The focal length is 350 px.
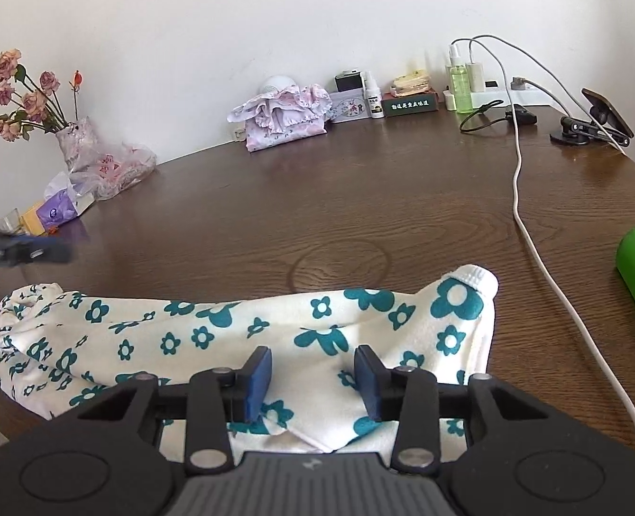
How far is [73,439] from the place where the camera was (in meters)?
0.050

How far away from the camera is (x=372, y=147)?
1.657ft

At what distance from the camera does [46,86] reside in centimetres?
70.8

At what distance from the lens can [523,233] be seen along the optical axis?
0.239m

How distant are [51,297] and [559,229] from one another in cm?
49.5

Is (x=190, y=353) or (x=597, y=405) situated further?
(x=190, y=353)

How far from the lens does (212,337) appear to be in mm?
196

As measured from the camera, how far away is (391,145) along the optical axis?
0.488 metres

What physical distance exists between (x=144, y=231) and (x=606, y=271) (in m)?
0.533

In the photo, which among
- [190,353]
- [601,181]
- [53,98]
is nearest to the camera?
[190,353]

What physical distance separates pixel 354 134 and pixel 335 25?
0.298m

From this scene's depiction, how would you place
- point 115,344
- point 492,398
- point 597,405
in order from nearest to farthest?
point 492,398 → point 597,405 → point 115,344

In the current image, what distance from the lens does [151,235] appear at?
447 mm

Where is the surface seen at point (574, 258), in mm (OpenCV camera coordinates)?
(180, -2, 201)

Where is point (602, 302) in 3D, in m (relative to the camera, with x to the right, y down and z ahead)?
(0.174, 0.025, 0.163)

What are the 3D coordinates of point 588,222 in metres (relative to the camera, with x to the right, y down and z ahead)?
(0.221, -0.031, 0.227)

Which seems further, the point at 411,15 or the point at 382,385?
the point at 411,15

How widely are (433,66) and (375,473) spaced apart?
793mm

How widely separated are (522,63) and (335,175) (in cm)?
54.1

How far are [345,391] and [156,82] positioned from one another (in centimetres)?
97.2

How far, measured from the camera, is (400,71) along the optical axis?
684 millimetres

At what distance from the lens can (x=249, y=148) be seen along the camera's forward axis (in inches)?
26.27

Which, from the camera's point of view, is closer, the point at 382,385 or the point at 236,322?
the point at 382,385
